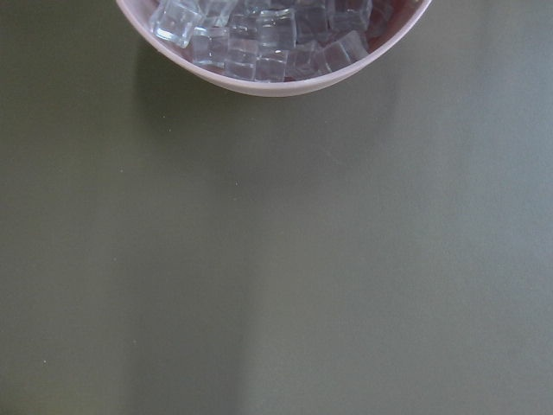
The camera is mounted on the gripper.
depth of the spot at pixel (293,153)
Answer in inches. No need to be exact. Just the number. 12
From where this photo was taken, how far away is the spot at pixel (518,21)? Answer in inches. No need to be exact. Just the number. 12
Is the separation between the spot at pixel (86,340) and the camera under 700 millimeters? yep
